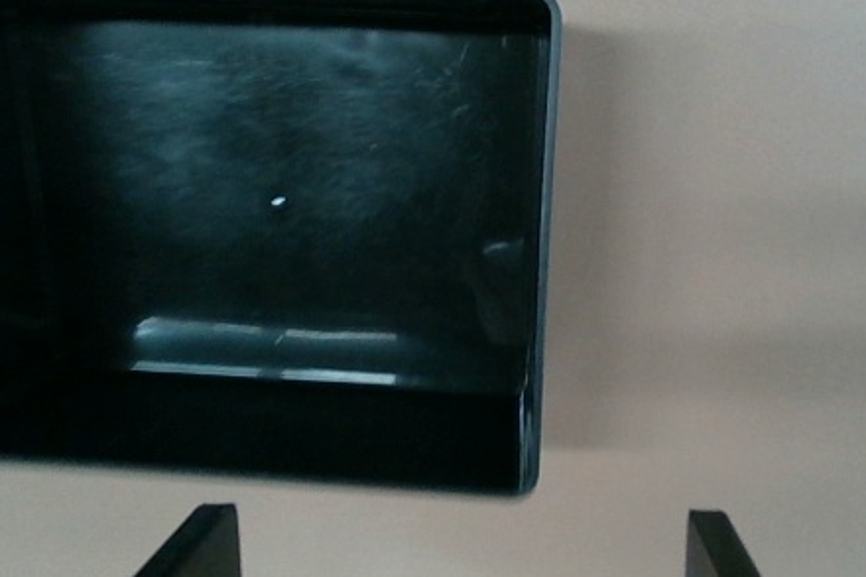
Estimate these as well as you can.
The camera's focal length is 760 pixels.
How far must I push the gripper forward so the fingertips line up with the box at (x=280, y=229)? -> 11 in
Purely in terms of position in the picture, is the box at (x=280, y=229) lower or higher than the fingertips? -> higher
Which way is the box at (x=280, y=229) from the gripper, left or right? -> left
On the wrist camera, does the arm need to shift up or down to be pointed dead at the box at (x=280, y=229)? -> up
